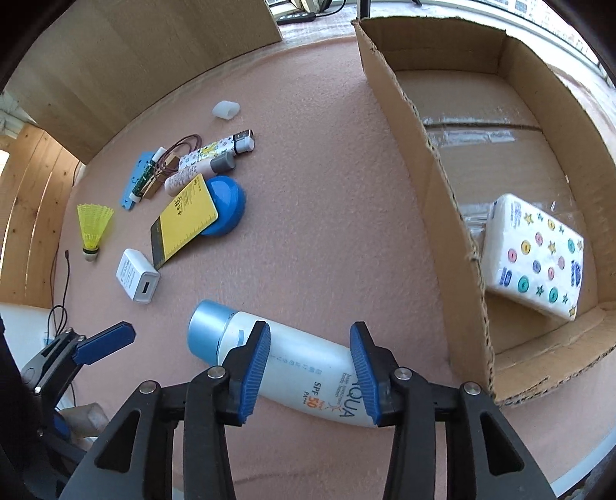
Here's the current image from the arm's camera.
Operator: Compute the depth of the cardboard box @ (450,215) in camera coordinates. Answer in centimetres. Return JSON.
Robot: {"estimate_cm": 8.1}
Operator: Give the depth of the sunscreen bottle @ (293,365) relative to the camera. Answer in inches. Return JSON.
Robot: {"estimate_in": 4.7}
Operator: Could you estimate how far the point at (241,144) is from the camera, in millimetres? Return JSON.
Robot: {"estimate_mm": 176}
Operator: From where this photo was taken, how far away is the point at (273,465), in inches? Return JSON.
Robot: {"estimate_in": 5.3}
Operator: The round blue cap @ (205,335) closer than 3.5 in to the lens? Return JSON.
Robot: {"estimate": false}
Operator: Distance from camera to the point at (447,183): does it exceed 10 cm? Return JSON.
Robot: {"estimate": false}
